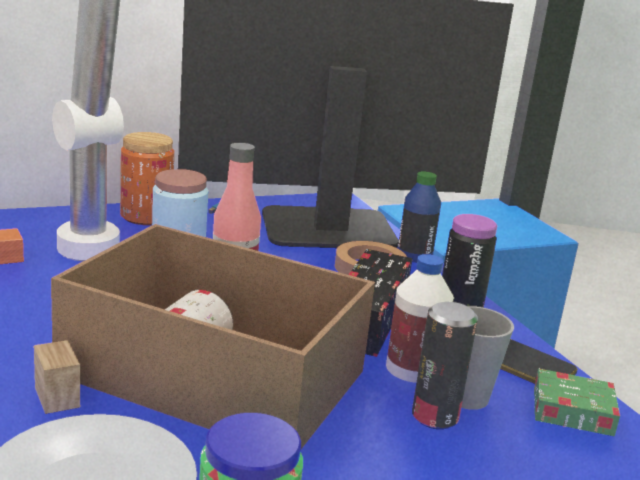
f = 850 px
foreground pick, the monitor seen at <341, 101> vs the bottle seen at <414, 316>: the bottle
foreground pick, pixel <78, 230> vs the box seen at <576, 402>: the box seen at <576, 402>
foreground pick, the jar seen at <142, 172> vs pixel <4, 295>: pixel <4, 295>
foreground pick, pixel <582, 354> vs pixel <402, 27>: pixel <402, 27>
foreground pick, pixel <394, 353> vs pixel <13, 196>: pixel <394, 353>
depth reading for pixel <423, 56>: 1.37 m
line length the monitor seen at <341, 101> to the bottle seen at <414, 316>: 0.48 m
